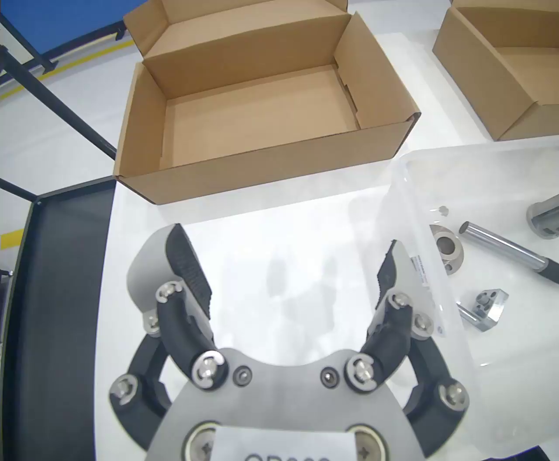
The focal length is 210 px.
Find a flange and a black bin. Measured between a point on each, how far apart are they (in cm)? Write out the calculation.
Flange: pixel (447, 250), depth: about 20.9 cm
Black bin: pixel (53, 283), depth: about 39.9 cm
Offset in the image plane: about 63.5 cm
Depth offset = 39.9 - 20.9 = 19.0 cm
Straight-line distance = sqrt(offset in the image plane^2 + depth offset^2) = sqrt(63.5^2 + 19.0^2) = 66.3 cm
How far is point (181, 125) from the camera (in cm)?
32.1
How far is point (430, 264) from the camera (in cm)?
14.3
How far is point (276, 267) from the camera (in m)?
0.237
